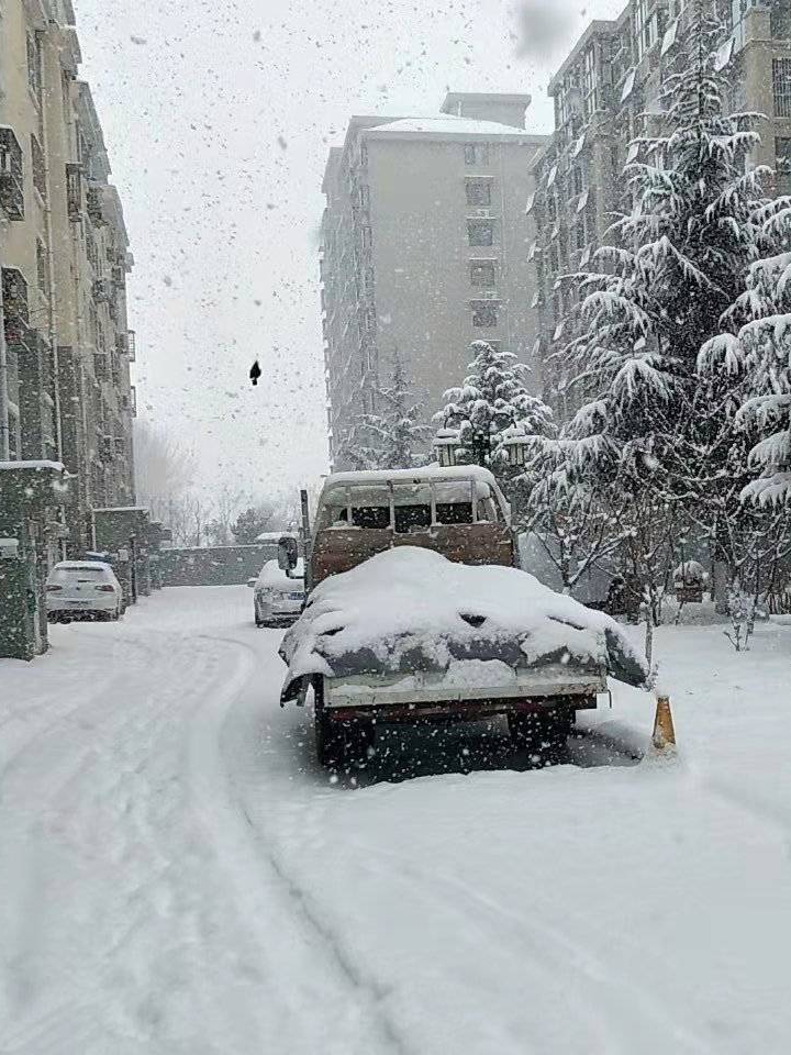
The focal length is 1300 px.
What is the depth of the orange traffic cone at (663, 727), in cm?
857.8
